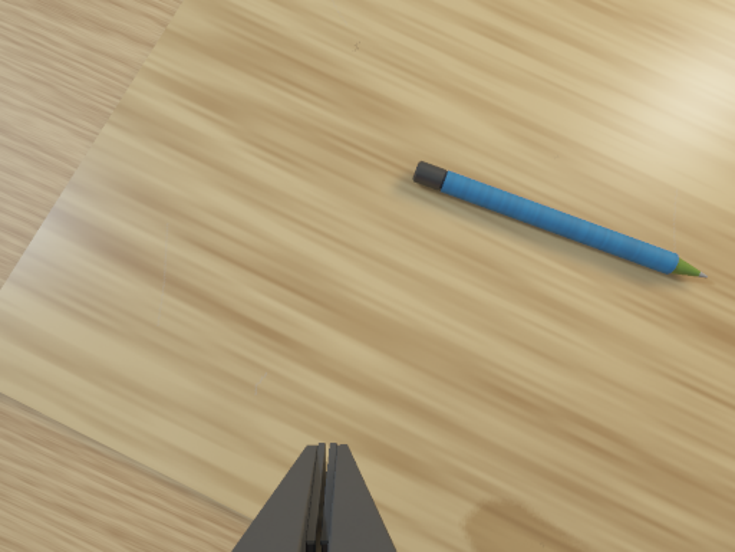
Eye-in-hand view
Prompt: Work out how far the pen at column 553, row 220 is from the camera's viewpoint. Give it in centimetres.
Response: About 19.6 centimeters

Prompt: What margin of depth does the point at column 626, row 19 have over the point at column 705, row 437 (centimetres)?
Response: About 3.2 centimeters

Prompt: what is distance of the point at column 272, row 380 to the camera
Give it in centimetres.
Response: About 18.9 centimeters

Prompt: For this image, determine the depth of the point at column 630, row 296. Give it in centimetres.
Response: About 20.1 centimeters

Prompt: Between the pen at column 553, row 220 and the point at column 724, row 444, how far is it (centimetres)?
Response: About 10.9 centimeters

Prompt: How far does the point at column 526, row 452 lie from the point of view of this shot (centimetres)?
Response: About 18.9 centimeters

